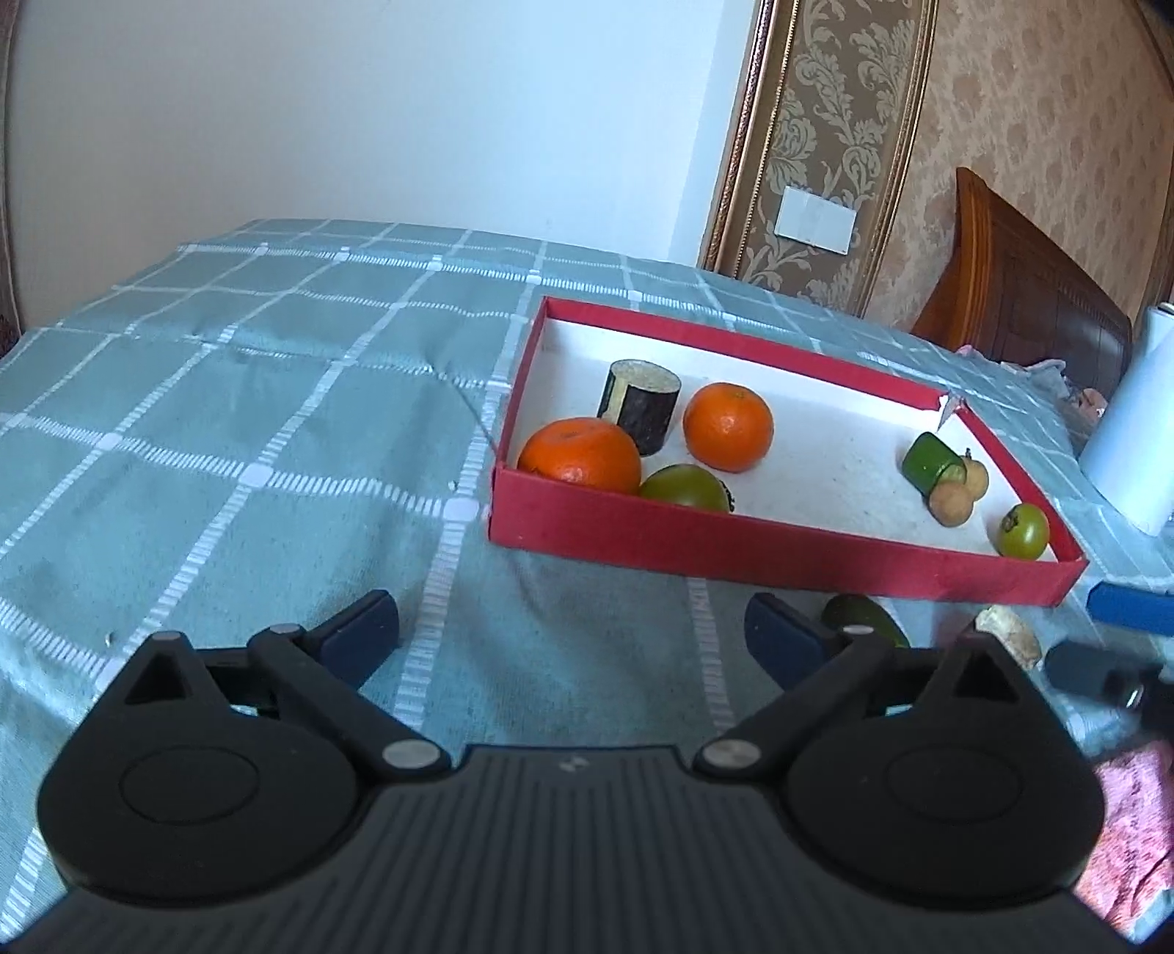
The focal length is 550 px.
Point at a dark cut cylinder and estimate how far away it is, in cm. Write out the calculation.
Position in the image: (642, 392)
Opposite edges: (602, 396), (672, 416)
Span in pixels = √((672 − 602)² + (416 − 396)²) = 73 px
True span ≈ 3.3 cm
Distance = focal length × true span ÷ span in pixels = 550 × 3.3 ÷ 73 = 24.9 cm
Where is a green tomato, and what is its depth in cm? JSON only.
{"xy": [687, 485], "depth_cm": 18.8}
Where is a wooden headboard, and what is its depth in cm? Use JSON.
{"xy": [1009, 296], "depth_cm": 95.9}
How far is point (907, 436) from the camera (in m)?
0.338
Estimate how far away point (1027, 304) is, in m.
1.004
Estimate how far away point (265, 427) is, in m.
0.220
